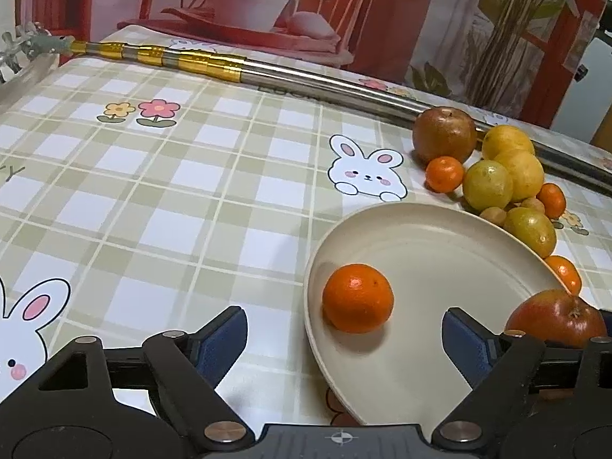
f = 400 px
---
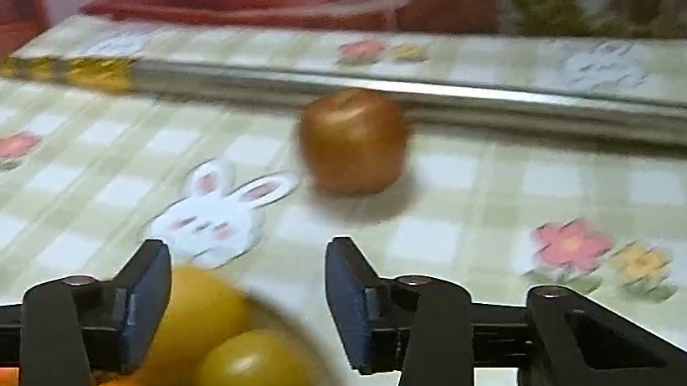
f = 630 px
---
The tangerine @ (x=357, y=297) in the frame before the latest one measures 3.9 centimetres across.
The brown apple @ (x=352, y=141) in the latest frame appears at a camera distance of 33.4 centimetres.
